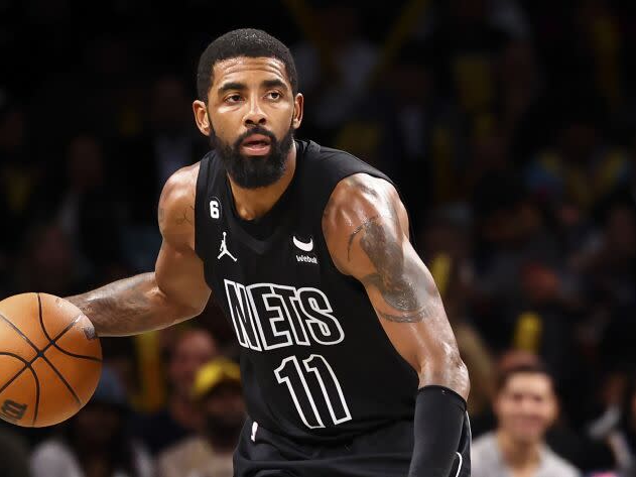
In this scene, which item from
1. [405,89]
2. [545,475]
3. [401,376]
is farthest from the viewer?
[405,89]

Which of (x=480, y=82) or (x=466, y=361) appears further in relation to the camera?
(x=480, y=82)

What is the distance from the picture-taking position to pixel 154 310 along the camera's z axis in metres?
9.19

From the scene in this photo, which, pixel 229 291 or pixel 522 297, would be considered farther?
pixel 522 297

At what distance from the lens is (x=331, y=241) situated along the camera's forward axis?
309 inches

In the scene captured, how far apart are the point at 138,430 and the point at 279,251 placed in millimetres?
6947

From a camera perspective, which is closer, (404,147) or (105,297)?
(105,297)

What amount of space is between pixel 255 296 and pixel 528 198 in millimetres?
9476

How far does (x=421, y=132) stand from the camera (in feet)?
63.0

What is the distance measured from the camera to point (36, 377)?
8.66 meters

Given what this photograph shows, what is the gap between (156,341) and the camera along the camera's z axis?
1605 centimetres

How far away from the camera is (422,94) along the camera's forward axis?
1921 cm

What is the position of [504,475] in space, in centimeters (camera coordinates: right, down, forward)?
(83, 106, 1347)

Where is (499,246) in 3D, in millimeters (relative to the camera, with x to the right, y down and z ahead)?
(1063, 47, 17641)

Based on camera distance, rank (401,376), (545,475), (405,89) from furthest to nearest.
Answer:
1. (405,89)
2. (545,475)
3. (401,376)

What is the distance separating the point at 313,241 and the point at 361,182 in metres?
0.22

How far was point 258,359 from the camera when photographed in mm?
8303

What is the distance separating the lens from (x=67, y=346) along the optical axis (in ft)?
28.8

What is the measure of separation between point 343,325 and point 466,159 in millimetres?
11411

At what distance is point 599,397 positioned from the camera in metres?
16.1

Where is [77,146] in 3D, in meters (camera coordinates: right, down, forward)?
(-1.38, -0.52, 17.20)

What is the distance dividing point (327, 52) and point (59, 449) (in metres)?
6.11

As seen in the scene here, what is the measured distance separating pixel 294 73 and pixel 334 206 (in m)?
0.44
